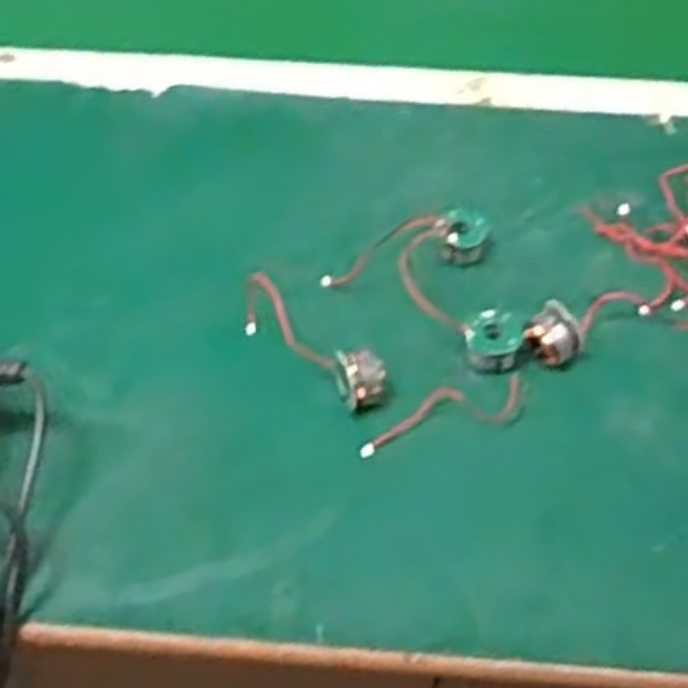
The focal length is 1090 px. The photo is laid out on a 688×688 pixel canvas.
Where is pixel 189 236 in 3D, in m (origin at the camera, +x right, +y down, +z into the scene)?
(-0.095, -0.068, 0.680)

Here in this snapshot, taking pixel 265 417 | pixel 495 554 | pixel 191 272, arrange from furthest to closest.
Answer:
pixel 191 272 > pixel 265 417 > pixel 495 554

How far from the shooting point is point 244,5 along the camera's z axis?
130.3cm

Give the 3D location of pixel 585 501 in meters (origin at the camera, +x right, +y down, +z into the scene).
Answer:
(0.123, 0.079, 0.558)

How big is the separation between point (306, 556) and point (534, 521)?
4.48 inches

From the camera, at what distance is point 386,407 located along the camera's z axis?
598mm

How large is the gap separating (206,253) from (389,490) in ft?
0.65

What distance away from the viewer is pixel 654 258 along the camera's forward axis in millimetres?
654

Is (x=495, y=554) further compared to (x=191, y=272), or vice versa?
(x=191, y=272)

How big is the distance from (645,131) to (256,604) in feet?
1.38

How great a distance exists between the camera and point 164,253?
675mm

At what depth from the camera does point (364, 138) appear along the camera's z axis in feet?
2.37

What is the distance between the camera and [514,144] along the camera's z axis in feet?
2.39

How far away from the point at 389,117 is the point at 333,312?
0.17 meters

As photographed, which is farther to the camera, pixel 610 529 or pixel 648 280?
pixel 648 280

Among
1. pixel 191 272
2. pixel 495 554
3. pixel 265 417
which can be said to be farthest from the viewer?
pixel 191 272

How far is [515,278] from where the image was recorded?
2.157ft

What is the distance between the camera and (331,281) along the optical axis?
652 mm

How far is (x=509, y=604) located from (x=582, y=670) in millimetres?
44

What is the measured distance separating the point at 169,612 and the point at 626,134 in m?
0.44

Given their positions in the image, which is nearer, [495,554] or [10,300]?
[495,554]

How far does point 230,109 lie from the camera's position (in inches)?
29.28

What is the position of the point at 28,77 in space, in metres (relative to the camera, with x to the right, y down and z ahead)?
(-0.228, -0.194, 0.793)
